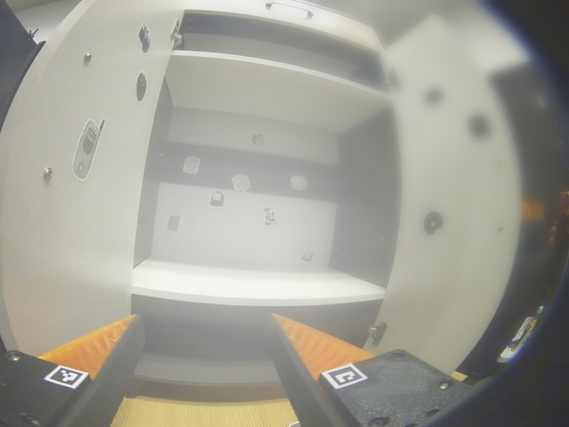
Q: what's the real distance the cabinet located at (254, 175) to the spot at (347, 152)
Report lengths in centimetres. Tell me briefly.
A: About 27.7 cm apart.
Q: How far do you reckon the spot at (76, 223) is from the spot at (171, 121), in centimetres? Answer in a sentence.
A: It comes to 51.3 cm.
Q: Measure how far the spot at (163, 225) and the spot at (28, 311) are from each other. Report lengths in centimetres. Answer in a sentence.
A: My estimate is 50.3 cm.
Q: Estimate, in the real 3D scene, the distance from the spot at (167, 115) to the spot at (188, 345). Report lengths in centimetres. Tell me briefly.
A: ~61.4 cm
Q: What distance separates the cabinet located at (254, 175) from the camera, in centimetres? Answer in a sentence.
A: I'd say 62.0 cm.
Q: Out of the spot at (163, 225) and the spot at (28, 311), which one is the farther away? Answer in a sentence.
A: The spot at (163, 225), it's more distant.
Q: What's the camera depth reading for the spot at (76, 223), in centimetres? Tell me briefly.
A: 13.6 cm, roughly.
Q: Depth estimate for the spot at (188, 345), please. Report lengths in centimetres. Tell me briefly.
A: Around 45.3 cm.
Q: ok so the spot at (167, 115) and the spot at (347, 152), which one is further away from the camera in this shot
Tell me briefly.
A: Probably the spot at (347, 152).
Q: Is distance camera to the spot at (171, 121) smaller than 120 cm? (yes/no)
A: Yes.
